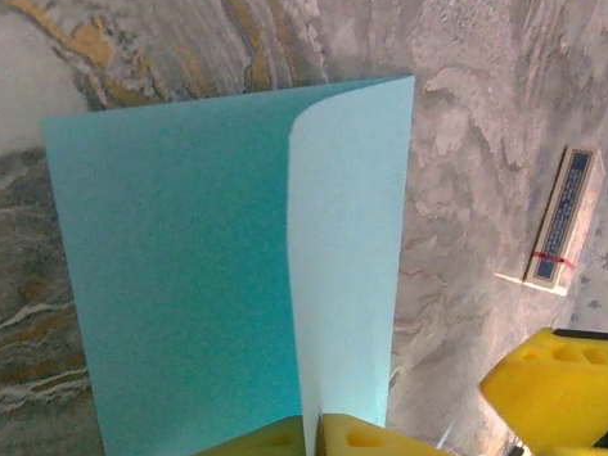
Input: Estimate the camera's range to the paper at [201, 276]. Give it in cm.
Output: 8.4
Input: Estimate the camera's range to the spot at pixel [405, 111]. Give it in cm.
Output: 13.5
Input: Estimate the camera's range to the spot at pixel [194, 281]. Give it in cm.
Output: 8.4
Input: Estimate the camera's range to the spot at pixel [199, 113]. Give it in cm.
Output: 7.9
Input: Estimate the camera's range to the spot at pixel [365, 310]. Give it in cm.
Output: 14.1
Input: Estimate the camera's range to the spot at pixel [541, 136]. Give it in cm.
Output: 25.5
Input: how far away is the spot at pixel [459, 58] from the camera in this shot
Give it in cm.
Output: 15.4
